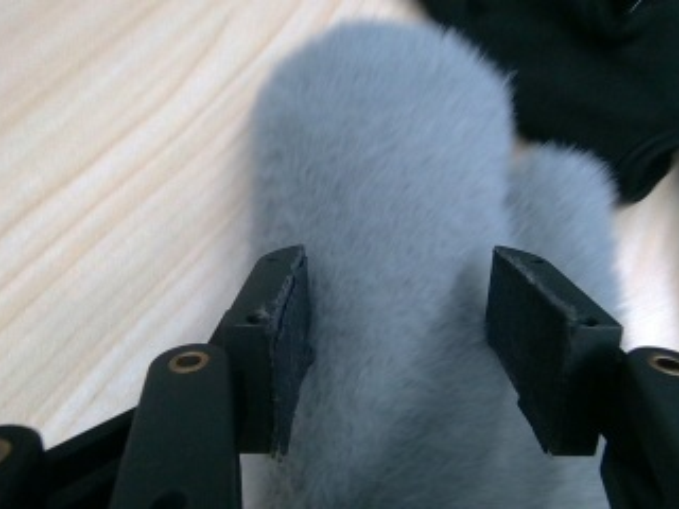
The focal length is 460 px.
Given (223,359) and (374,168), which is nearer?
(223,359)

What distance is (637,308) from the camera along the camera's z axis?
0.139 meters

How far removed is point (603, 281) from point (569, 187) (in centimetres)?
2.8

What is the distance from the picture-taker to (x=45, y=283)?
14.1 centimetres

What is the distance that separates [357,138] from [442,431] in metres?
0.076

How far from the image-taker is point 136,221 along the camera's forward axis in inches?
5.92

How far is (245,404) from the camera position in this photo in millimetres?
72

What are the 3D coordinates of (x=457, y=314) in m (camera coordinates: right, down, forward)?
(0.027, 0.014, 0.102)

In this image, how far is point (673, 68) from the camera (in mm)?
156

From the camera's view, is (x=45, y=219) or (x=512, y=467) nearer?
(x=512, y=467)

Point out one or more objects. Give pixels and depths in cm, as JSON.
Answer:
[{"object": "mitten", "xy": [387, 255], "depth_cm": 10.6}]

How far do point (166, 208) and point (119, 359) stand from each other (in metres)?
0.049

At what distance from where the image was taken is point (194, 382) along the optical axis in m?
0.062

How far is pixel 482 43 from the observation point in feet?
0.559

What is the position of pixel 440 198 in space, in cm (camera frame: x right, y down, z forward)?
(2.6, -1.4, 11.6)

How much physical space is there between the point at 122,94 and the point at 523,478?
0.580 ft

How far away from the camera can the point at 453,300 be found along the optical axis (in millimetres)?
104

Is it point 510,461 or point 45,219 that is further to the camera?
point 45,219
